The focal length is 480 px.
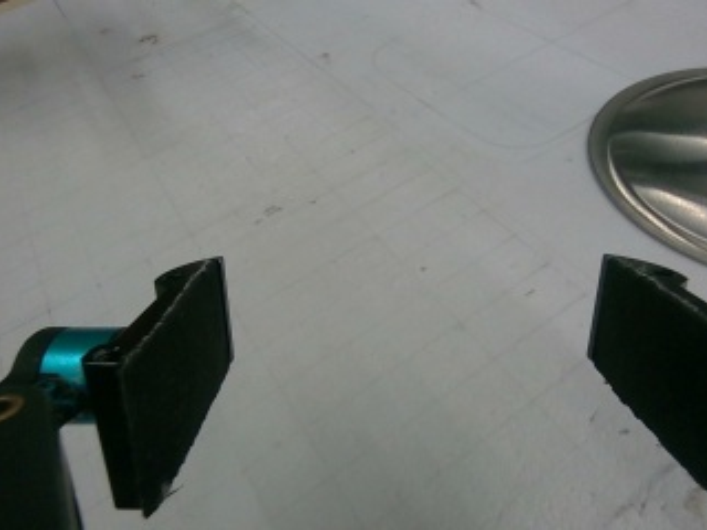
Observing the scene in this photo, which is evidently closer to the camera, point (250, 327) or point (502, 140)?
point (250, 327)

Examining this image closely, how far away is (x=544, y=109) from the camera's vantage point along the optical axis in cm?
25.9

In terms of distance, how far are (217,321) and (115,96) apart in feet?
0.972

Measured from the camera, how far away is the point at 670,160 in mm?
216

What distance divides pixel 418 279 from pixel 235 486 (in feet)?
0.340

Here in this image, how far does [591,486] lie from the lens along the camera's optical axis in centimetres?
14.4

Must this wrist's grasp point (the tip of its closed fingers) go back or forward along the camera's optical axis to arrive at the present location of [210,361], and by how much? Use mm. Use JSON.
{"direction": "back", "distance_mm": 21}

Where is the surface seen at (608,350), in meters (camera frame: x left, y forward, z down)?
(-0.052, 0.097, 0.017)

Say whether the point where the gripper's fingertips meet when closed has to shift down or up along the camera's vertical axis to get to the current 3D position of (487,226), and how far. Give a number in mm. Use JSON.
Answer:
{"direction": "up", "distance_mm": 24}

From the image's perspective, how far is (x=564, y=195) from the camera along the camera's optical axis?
0.219 m

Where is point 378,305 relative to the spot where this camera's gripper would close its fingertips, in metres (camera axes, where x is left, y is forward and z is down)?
(0.000, 0.083, 0.010)

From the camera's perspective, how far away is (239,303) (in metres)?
0.205

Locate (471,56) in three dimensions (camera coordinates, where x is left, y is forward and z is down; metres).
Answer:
(-0.075, 0.301, -0.132)

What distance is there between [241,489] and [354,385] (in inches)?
2.00

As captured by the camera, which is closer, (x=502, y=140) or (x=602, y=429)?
(x=602, y=429)

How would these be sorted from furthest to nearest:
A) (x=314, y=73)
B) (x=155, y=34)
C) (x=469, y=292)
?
1. (x=155, y=34)
2. (x=314, y=73)
3. (x=469, y=292)

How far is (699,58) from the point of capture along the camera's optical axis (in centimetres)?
26.9

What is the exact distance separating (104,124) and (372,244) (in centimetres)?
20.6

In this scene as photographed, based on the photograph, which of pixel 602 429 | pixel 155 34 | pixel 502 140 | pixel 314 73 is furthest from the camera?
pixel 155 34

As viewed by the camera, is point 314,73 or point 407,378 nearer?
point 407,378

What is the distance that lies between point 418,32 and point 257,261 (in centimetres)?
21.2

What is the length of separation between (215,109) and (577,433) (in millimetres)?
265

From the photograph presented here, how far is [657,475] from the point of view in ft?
0.471

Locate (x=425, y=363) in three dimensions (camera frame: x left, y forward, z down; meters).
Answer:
(-0.027, 0.177, 0.036)

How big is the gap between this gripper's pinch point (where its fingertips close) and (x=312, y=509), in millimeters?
84

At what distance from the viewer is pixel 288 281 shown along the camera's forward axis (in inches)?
8.23

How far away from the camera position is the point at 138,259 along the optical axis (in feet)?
0.752
